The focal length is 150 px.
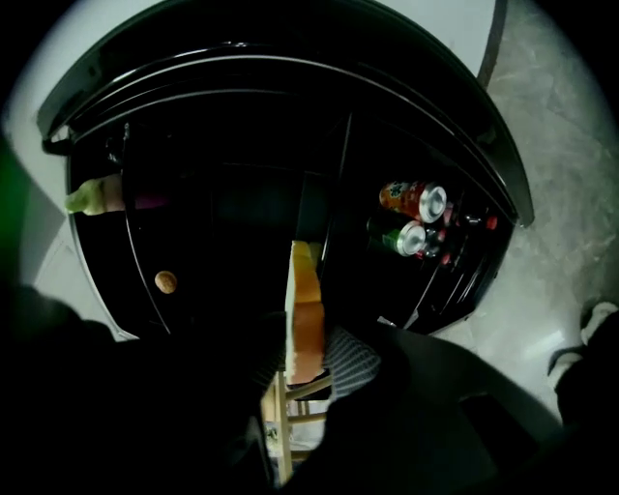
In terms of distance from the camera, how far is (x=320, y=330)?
0.285 feet
